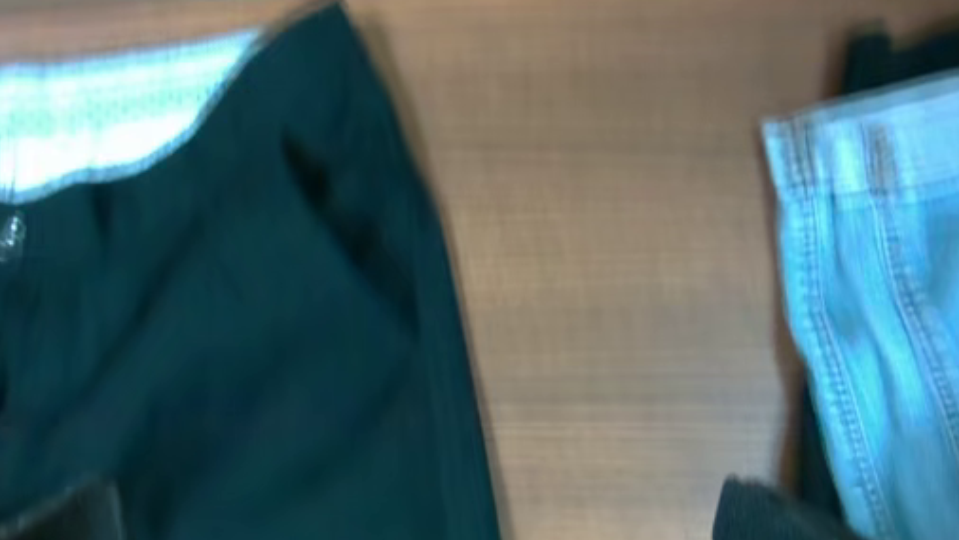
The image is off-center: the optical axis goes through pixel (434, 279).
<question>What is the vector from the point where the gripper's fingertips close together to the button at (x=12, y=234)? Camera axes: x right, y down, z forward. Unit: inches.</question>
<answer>(-8.9, -2.4, 9.1)</answer>
